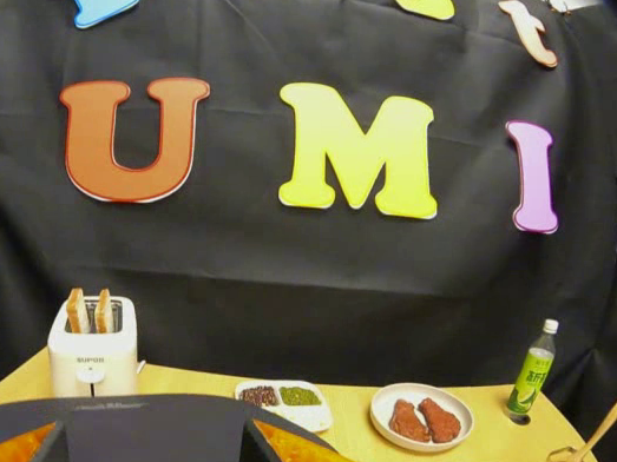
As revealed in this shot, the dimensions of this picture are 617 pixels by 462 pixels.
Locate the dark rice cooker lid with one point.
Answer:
(122, 459)

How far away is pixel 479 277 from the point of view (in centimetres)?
80.1

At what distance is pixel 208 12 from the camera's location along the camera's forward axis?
661mm

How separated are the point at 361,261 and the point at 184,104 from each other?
482mm

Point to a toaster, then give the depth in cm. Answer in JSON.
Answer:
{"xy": [93, 347], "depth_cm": 37.4}

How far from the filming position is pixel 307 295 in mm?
729

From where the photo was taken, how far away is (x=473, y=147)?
0.771 metres

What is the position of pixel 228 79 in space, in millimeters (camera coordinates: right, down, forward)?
(-131, -341, 679)

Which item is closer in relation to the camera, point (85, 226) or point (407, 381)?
point (85, 226)

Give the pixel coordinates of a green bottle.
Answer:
(532, 370)

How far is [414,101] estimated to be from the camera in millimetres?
751

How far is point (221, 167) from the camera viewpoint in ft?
2.244

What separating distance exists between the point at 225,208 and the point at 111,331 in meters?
0.336

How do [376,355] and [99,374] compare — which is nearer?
[99,374]

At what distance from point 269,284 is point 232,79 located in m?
0.460

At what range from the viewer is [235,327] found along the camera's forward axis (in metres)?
0.710

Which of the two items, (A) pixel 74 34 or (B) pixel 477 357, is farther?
(B) pixel 477 357

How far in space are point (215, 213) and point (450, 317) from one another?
0.581 metres

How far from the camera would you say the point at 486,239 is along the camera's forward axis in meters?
0.786

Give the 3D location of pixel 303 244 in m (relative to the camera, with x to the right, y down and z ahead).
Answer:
(-0.009, 0.029, 0.727)
